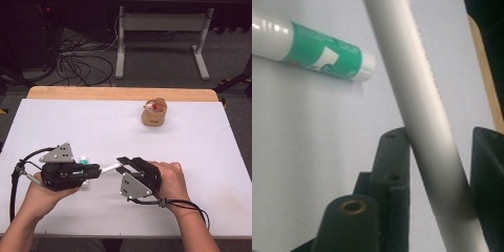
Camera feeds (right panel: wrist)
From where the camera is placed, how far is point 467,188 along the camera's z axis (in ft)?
0.306

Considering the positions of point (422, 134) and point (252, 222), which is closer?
point (422, 134)

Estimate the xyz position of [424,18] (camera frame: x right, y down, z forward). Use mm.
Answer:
(58, -132, 399)

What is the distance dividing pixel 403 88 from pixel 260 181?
0.370ft

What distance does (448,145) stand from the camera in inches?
3.66

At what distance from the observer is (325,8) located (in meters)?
0.266

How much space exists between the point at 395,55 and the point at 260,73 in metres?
0.130

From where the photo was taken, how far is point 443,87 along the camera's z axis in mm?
375

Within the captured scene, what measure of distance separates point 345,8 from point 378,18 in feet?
0.691

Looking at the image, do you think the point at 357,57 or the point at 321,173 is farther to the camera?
the point at 357,57

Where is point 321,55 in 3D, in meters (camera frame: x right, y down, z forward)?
(-0.035, -0.045, 0.212)

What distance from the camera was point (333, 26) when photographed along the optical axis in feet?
0.869

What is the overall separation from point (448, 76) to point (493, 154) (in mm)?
323

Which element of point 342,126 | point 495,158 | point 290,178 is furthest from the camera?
point 342,126

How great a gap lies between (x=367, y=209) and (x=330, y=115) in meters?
0.166

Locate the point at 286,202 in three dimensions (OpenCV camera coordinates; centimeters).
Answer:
(-4.9, 4.1, 18.0)

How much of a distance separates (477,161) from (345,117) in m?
0.158

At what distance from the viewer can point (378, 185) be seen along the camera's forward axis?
0.073 m

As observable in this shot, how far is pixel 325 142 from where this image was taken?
216 millimetres

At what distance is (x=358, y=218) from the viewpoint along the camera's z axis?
2.53 inches

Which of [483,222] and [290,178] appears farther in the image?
[290,178]

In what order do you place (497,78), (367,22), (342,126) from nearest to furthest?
(342,126) → (367,22) → (497,78)

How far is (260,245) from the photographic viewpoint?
0.162 meters
